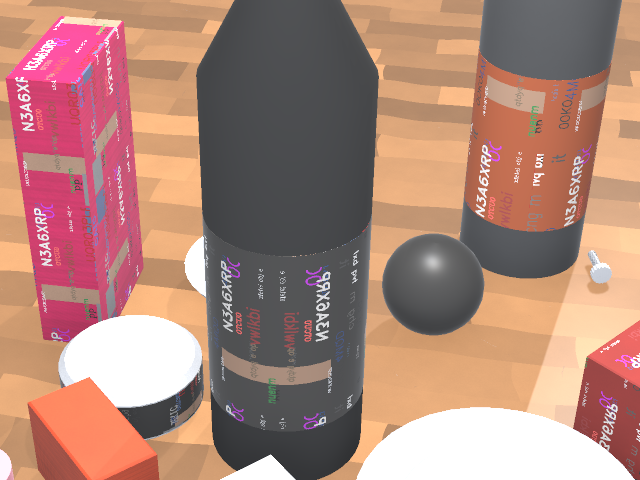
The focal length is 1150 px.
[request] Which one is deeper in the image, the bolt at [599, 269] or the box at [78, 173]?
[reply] bolt
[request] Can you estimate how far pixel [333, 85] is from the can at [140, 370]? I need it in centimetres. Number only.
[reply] 23.7
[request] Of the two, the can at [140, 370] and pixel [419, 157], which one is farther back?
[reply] pixel [419, 157]
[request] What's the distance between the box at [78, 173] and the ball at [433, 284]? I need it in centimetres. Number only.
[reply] 22.8
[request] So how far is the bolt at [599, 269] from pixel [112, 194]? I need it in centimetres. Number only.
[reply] 34.1
